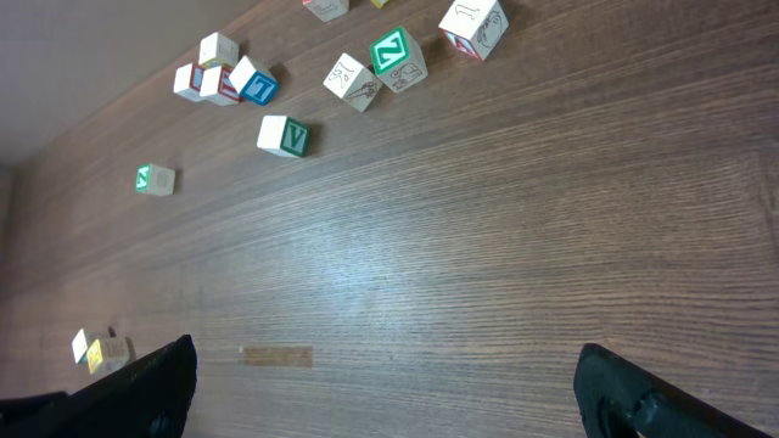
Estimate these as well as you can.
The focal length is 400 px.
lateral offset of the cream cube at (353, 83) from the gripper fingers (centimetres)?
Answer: 2.6 centimetres to the left.
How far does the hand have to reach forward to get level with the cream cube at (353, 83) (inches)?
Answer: 9.7 inches.
